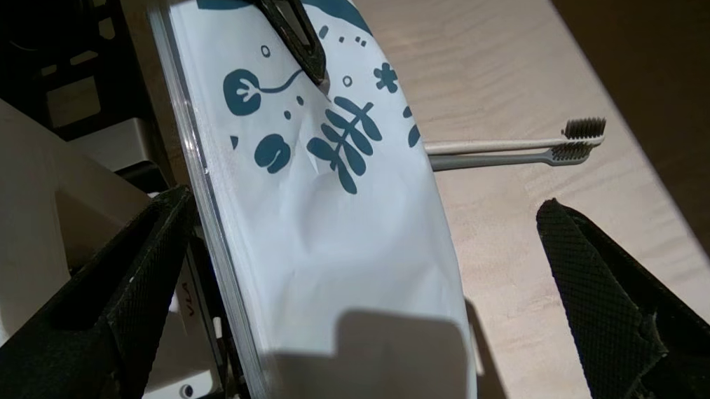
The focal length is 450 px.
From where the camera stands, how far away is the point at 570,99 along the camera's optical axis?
315mm

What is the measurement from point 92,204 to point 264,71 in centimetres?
20.2

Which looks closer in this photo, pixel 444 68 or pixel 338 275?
pixel 338 275

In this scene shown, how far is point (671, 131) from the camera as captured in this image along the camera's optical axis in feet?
0.991

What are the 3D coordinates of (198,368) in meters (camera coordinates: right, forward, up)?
(-0.127, 0.353, -0.136)

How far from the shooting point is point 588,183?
0.296 meters

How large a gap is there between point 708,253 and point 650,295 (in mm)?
245

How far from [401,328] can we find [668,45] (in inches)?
11.77

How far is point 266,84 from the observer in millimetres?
138

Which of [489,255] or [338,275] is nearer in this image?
[338,275]

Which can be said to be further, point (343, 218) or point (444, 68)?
point (444, 68)

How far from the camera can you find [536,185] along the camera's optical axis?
298 millimetres

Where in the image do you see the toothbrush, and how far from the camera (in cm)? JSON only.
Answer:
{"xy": [511, 159], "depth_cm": 30.2}

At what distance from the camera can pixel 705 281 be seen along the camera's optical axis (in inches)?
10.73

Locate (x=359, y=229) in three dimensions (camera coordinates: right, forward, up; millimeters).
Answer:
(1, 149, -10)

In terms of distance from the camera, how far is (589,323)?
97 millimetres

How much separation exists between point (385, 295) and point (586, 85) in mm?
248

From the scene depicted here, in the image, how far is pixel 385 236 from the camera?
0.154 metres
